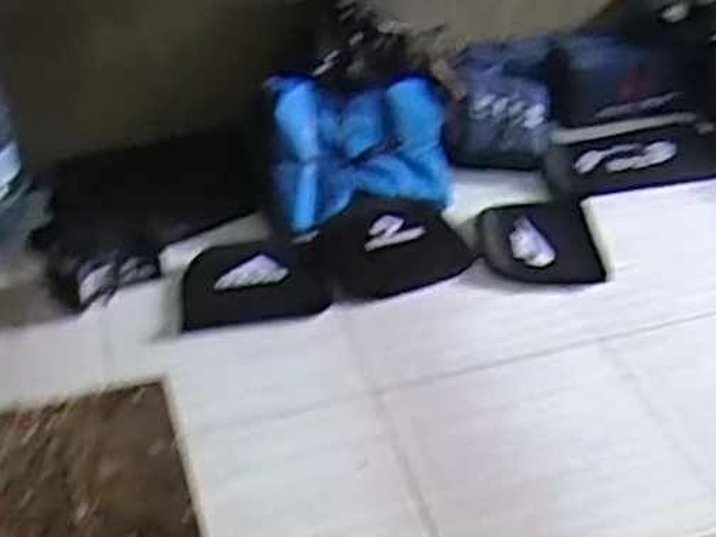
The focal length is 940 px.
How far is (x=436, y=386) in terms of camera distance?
146.6 centimetres

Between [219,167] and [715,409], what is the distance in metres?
1.039

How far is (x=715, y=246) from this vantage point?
1690 mm

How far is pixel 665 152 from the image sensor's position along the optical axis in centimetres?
189.6

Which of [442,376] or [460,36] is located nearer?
[442,376]

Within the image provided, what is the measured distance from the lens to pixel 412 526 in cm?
126.1

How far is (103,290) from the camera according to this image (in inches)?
64.27

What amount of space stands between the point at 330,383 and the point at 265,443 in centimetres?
14.9

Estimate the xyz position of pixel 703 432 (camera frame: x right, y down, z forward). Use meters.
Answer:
(0.506, 0.239, 1.367)

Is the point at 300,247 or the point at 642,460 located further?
the point at 300,247

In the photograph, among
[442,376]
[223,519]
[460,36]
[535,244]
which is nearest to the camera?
[223,519]

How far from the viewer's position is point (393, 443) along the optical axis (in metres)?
1.364

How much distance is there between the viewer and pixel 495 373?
1.483m

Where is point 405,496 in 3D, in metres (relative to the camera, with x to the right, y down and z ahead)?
(0.065, 0.315, 1.297)

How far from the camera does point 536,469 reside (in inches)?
52.70

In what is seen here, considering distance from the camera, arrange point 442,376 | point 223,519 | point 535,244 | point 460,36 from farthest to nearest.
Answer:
point 460,36, point 535,244, point 442,376, point 223,519

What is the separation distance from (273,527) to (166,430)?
69.6cm

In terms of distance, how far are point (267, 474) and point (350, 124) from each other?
0.713m

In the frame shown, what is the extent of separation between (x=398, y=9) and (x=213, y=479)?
0.962 metres

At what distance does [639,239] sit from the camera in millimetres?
1719

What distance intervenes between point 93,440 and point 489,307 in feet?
3.520

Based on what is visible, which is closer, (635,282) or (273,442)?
(273,442)

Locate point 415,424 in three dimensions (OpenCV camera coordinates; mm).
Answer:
(85, 232, 1392)
